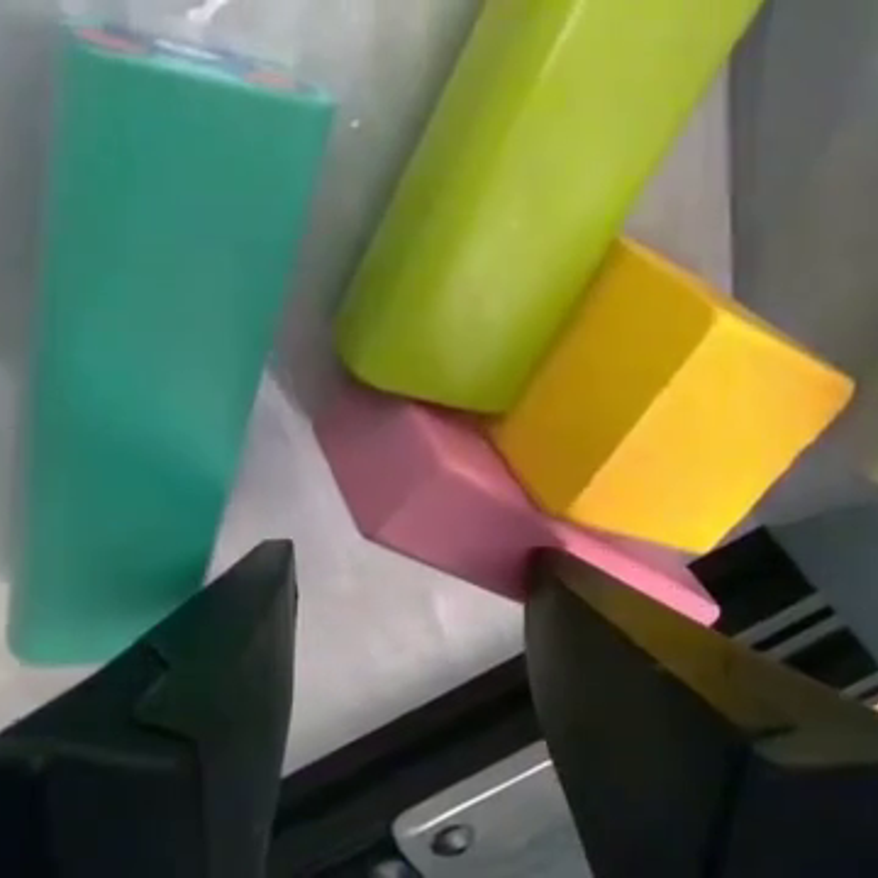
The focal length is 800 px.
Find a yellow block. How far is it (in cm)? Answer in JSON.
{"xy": [662, 401], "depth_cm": 9.2}
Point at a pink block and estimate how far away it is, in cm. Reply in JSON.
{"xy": [442, 498], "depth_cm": 9.8}
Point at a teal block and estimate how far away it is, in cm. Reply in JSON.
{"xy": [162, 342], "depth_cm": 8.4}
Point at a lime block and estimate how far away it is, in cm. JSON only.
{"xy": [530, 198], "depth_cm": 8.5}
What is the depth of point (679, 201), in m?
0.107
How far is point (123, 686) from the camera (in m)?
0.065
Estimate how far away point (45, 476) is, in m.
0.088
